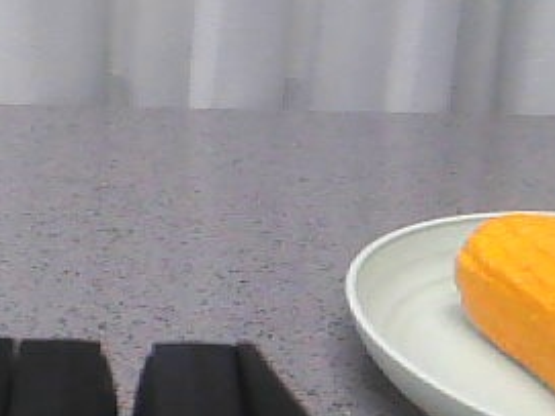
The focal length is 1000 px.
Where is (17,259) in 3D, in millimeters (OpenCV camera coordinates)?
(-115, 23, 438)

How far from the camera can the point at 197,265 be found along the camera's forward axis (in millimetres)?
446

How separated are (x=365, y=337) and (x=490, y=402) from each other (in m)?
0.04

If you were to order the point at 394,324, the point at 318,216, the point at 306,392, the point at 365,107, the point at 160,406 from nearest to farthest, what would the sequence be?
1. the point at 160,406
2. the point at 306,392
3. the point at 394,324
4. the point at 318,216
5. the point at 365,107

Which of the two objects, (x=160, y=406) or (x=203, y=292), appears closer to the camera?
(x=160, y=406)

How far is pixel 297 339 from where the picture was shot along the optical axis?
0.38 meters

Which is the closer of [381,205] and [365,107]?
[381,205]

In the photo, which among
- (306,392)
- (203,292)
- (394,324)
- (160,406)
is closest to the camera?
(160,406)

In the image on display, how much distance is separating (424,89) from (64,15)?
262 millimetres

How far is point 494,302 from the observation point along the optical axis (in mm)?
367

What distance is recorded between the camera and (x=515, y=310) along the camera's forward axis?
0.36 metres

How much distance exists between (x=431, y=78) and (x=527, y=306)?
1.330 feet

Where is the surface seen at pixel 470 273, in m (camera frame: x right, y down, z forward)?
(0.068, 0.023, 0.379)

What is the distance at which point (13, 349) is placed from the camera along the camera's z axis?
0.11m

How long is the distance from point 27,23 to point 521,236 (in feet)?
1.41

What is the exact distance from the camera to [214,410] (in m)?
0.10

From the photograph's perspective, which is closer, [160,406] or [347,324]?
[160,406]

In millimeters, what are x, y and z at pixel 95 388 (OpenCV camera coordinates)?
(-19, 19, 103)

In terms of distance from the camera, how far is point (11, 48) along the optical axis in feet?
2.26

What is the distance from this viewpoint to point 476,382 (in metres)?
0.35

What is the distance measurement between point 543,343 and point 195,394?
25.6 cm

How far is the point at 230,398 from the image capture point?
0.10 m

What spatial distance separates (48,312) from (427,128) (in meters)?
0.39
